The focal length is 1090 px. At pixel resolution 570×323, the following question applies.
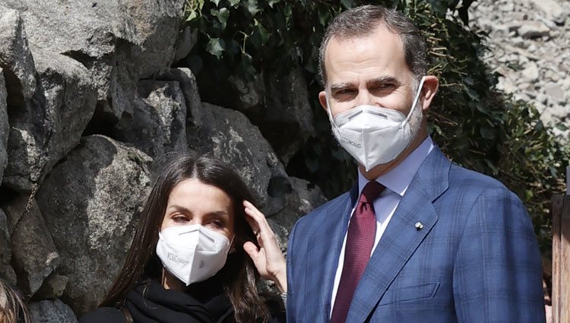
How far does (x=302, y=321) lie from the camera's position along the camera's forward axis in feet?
7.76

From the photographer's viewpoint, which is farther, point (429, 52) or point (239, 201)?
point (429, 52)

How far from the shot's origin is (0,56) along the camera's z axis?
3.28 m

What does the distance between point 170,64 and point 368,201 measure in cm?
231

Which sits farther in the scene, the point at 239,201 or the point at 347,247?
the point at 239,201

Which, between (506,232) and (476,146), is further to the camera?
(476,146)

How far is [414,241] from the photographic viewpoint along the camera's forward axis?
7.11 ft

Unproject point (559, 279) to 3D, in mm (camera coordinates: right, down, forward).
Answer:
(717, 308, 2836)

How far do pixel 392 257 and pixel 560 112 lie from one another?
7.17 m

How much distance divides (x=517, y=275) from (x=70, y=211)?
2000mm

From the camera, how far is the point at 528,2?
9789mm

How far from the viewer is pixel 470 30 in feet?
21.6

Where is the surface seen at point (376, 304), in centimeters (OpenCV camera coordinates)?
(18, 28, 216)

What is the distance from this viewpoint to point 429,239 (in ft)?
7.08

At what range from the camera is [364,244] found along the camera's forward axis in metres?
2.27

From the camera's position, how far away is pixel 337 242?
237cm

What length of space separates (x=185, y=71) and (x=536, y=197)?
10.8 feet

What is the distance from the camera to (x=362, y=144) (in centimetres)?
227

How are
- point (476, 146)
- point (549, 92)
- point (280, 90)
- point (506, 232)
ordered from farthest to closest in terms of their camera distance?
point (549, 92) > point (476, 146) > point (280, 90) > point (506, 232)

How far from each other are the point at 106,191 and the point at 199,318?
1067 mm

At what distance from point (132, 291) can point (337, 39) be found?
3.27 ft

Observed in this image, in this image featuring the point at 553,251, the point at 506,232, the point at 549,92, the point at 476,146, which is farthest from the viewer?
the point at 549,92

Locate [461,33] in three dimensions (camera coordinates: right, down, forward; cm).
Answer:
(102, -74, 627)
